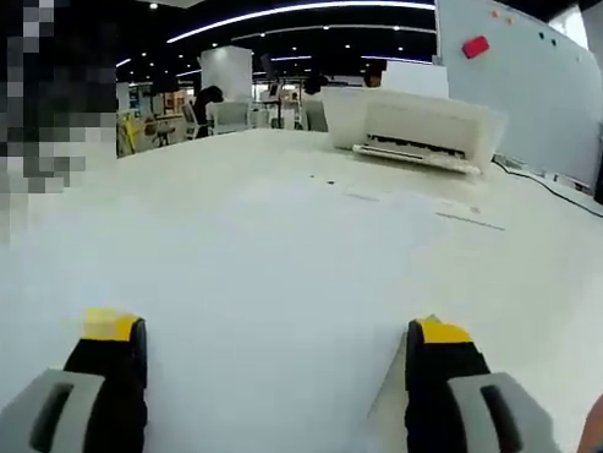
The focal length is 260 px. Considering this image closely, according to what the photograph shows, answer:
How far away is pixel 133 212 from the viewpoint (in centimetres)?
23.5

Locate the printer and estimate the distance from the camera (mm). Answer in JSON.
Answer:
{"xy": [422, 131], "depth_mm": 513}

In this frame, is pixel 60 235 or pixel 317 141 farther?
pixel 317 141

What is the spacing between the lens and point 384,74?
0.70m

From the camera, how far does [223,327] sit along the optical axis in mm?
122

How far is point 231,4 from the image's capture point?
2942 millimetres

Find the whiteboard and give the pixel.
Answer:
(520, 59)

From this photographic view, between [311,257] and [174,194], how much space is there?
20.2cm

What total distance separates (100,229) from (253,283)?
0.566 feet

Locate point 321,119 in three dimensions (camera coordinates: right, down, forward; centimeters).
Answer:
(19.6, -98.6, 224.1)

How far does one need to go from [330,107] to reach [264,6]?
4.25 meters

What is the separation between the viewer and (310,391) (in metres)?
0.09

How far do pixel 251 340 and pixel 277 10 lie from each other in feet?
15.40

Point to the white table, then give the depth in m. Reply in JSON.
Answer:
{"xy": [251, 254], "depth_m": 0.185}

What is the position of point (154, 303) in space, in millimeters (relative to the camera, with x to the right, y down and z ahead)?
(-85, 47, 130)

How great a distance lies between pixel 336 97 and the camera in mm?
520

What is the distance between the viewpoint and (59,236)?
17.3 cm

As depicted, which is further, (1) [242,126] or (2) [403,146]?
(1) [242,126]

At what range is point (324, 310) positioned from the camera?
0.458 ft

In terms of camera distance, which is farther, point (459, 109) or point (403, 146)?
point (403, 146)
